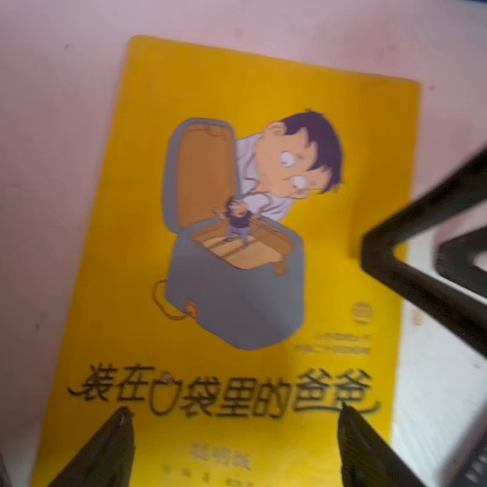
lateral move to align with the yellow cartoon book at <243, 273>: Right by 0.2 inches.
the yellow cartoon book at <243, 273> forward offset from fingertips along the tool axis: 2.3 inches.
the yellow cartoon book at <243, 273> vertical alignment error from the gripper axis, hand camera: Up by 0.8 inches.
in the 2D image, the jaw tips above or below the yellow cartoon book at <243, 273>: Below.
